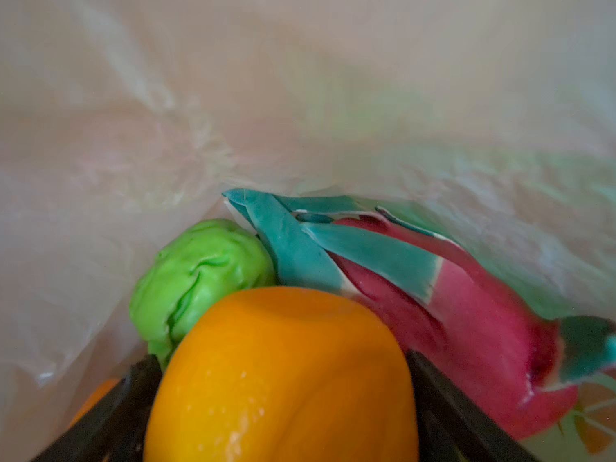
Input: Along the approach direction, how far must the gripper still advance to reach the green fruit at (217, 261)? Tell me briefly.
Output: Around 3.4 cm to go.
Input: The green fruit at (217, 261): lateral and vertical shift needed to align the TCP? Tell me briefly.
Output: 2.7 cm to the left and 1.7 cm up should do it.
